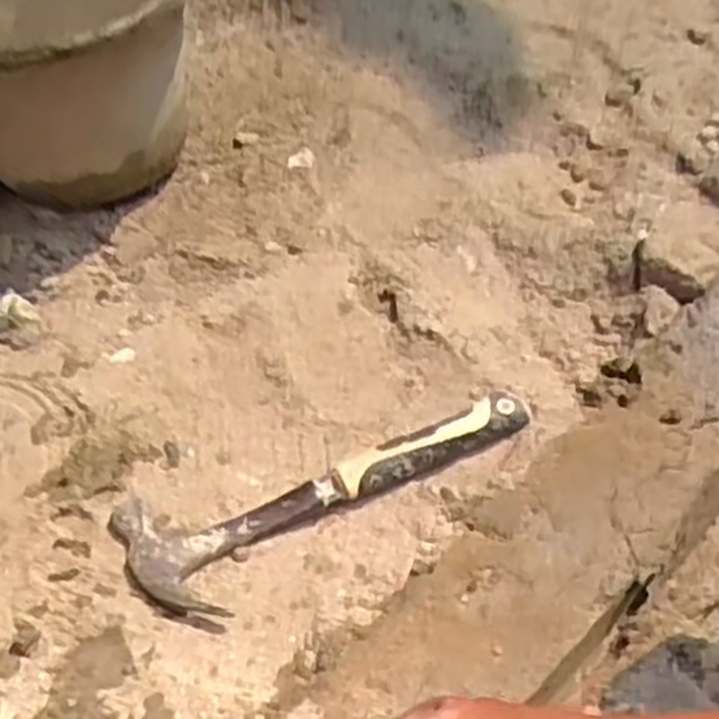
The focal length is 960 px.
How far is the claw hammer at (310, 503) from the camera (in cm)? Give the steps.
Opposite edges: (115, 537), (531, 416)
Actual size parallel to the image plane ≈ 29.4 cm
Apparent size = sqrt((531 - 115)^2 + (537 - 416)^2) = 433 px
Distance from the camera = focal length * actual size / apparent size = 960 * 29.4 / 433 = 65.2 cm
